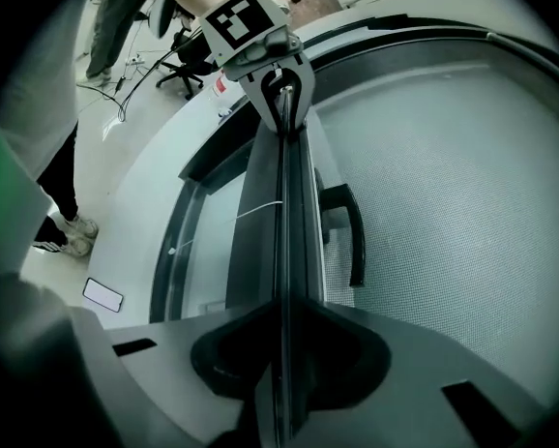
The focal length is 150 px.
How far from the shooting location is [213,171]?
674 mm

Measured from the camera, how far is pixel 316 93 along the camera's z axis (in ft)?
1.08

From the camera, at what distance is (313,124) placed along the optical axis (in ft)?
1.02

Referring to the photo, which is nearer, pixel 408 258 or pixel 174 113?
pixel 408 258

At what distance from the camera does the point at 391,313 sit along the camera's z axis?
0.388 ft

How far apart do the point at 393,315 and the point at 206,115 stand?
140.5 cm

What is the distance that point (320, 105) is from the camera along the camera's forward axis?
336 mm

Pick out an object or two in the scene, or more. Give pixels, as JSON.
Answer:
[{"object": "bar", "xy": [280, 212]}]

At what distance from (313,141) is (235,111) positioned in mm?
354

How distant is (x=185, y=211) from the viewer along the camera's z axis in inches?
27.57

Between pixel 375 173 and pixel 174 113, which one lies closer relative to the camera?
pixel 375 173

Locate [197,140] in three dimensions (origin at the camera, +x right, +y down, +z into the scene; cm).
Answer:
(-54.8, -55.0, 84.2)

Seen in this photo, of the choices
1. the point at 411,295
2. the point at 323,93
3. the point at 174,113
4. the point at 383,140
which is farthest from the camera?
the point at 174,113

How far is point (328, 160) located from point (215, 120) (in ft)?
3.80

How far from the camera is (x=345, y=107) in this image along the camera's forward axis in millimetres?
279

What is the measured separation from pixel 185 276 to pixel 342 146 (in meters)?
0.78

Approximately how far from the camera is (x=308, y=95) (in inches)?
6.34

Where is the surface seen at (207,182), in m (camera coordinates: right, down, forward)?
(-0.387, -0.222, 0.735)
